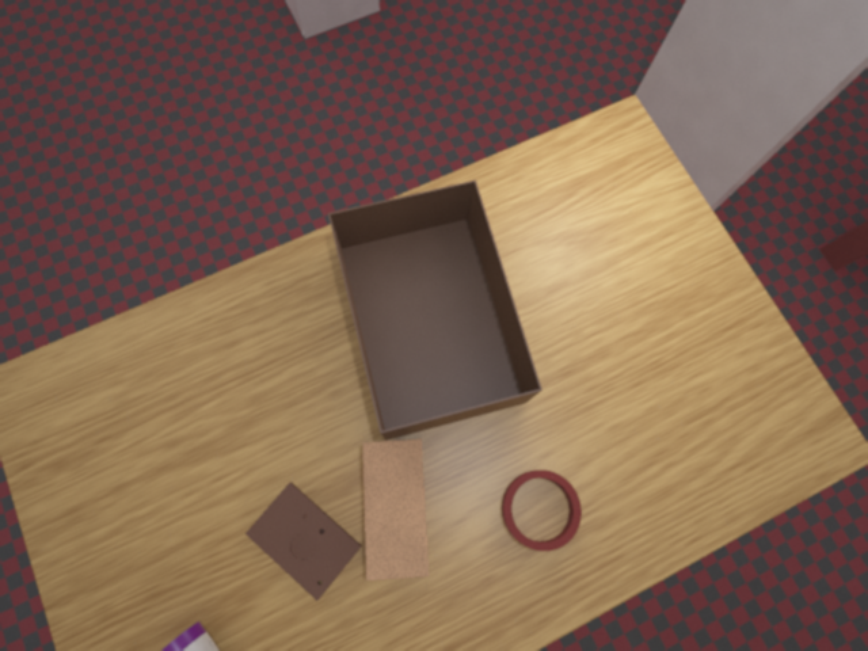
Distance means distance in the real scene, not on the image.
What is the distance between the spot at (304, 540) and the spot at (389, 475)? 14 cm.
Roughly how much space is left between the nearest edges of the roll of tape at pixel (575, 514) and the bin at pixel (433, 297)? 8 cm.
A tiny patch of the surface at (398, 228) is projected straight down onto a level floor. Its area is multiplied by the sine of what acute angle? 1 deg.
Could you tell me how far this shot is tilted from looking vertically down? 16 deg.
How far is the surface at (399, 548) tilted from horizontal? 0 deg.
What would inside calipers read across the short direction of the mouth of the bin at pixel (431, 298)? 19 cm.
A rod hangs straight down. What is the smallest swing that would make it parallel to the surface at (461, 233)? 90 deg.
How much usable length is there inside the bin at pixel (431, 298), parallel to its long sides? 27 cm.
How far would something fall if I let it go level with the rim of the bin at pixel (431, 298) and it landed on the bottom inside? 11 cm.
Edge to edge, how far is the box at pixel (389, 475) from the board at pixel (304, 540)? 1 cm.
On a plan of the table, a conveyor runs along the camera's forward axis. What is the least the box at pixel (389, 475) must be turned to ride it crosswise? 86 deg.
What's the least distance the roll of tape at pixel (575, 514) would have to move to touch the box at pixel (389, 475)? 10 cm.
